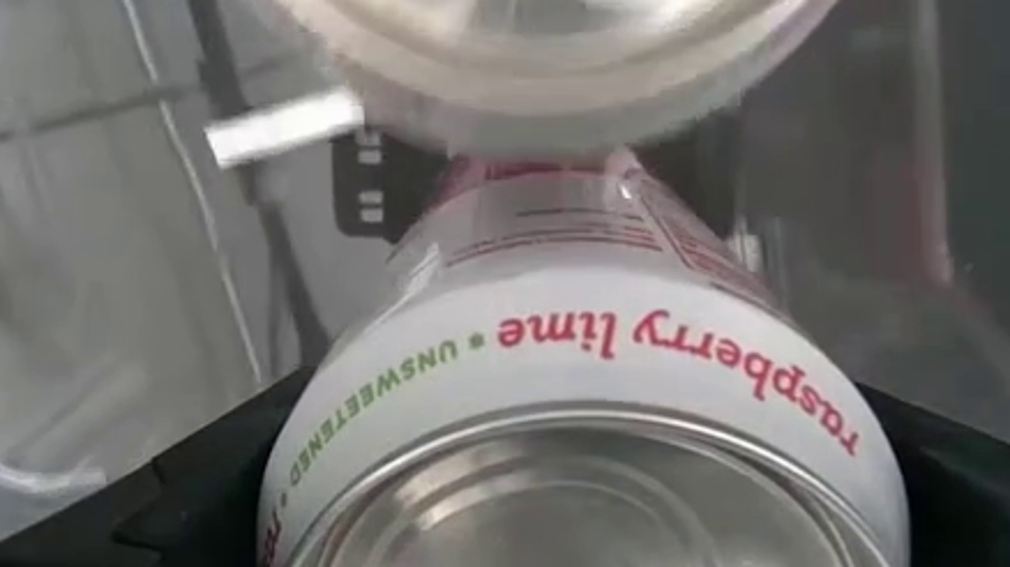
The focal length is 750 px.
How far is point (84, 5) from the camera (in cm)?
17.8
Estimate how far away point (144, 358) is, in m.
0.201
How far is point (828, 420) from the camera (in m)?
0.065
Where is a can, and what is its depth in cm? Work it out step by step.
Pixel: (584, 473)
Endpoints: (291, 414), (872, 414)
Size in pixels = 872 − 291 = 581 px
Actual size ≈ 5.5 cm
Depth = focal length × actual size / size in pixels = 750 × 5.5 / 581 = 7.1 cm
